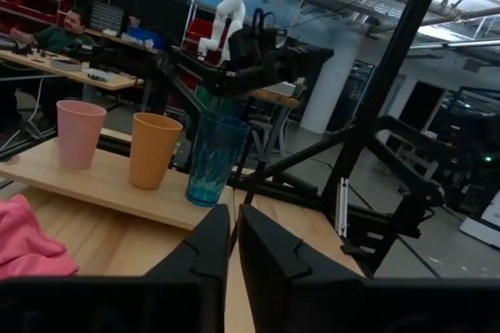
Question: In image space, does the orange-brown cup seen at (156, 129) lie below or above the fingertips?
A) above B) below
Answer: A) above

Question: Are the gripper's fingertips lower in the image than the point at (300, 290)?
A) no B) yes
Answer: A) no

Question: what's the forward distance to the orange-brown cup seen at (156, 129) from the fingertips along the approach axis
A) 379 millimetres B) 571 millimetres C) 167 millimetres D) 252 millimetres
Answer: A) 379 millimetres

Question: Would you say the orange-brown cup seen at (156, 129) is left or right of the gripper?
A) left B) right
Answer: A) left

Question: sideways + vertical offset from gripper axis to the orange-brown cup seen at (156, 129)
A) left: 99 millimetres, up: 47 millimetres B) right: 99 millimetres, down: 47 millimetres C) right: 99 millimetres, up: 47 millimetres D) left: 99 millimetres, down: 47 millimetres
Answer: D) left: 99 millimetres, down: 47 millimetres

